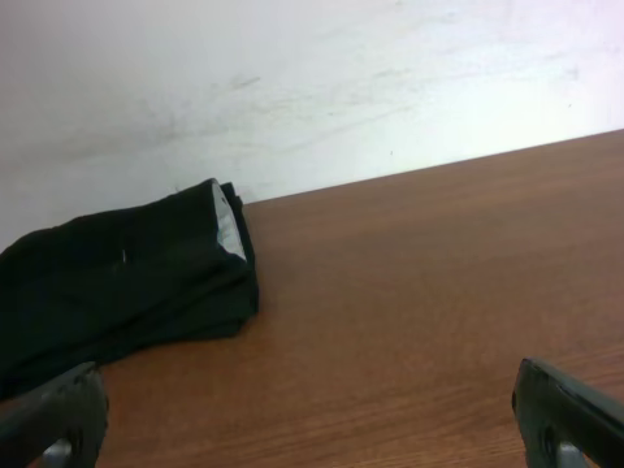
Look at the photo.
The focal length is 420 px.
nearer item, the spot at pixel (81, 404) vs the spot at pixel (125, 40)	the spot at pixel (81, 404)
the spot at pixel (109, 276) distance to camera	16.5 inches
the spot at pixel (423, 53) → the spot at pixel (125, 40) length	15.1 inches
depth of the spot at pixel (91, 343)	14.9 inches
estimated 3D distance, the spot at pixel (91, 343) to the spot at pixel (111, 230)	7.3 inches
